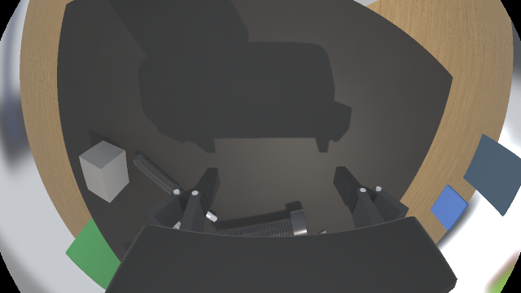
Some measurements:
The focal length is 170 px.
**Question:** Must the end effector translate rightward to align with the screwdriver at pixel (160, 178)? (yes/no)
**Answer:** No.

